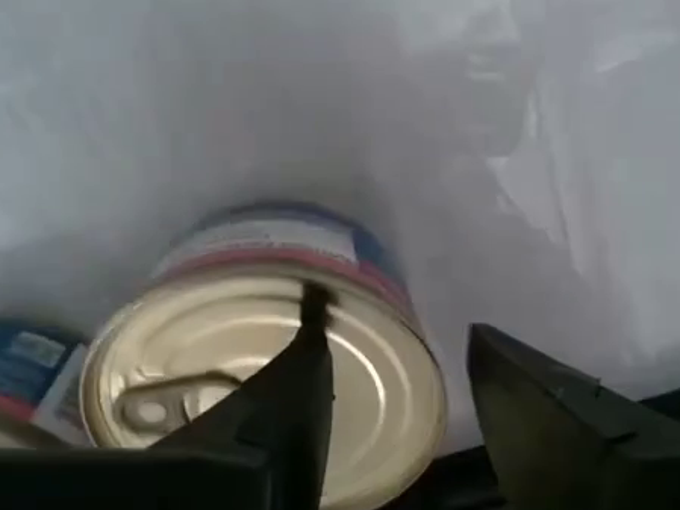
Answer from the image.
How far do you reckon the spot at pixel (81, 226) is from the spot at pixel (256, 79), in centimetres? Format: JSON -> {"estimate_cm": 6.6}
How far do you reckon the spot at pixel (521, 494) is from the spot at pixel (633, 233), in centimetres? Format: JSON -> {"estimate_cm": 9.7}
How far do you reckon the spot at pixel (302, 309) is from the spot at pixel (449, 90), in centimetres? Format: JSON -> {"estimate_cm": 6.7}
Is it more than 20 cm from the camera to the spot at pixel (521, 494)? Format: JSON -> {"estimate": false}
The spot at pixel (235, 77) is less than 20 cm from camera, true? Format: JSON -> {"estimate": true}
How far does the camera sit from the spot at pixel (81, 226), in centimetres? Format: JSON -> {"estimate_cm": 14.1}
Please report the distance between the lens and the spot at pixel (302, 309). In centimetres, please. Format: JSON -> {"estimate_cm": 10.4}
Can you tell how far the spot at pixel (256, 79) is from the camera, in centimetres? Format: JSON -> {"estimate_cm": 12.2}
